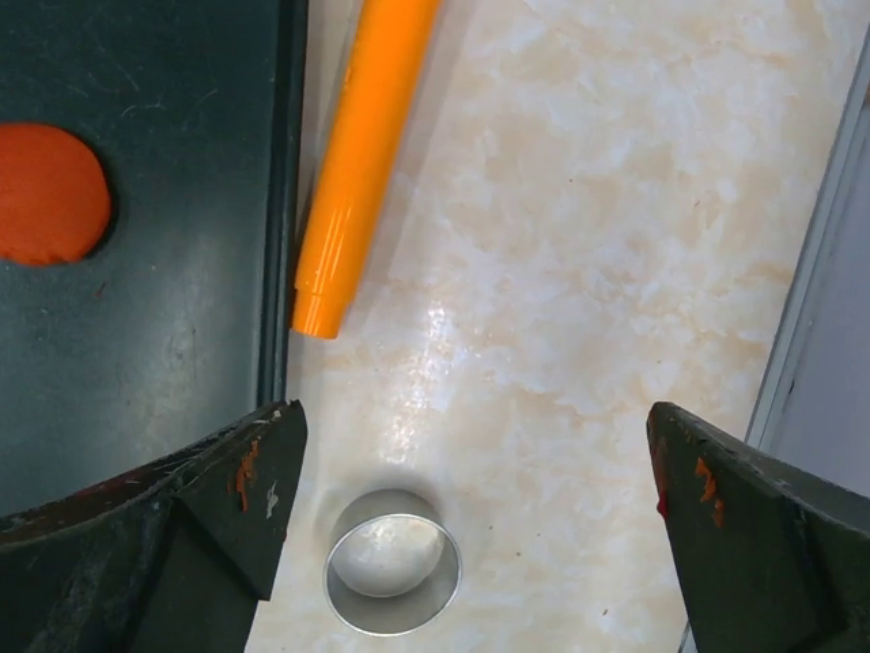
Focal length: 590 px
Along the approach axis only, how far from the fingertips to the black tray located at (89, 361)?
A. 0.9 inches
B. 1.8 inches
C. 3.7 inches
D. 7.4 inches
C. 3.7 inches
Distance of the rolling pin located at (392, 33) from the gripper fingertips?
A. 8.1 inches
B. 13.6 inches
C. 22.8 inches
A. 8.1 inches
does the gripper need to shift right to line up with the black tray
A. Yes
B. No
B. No
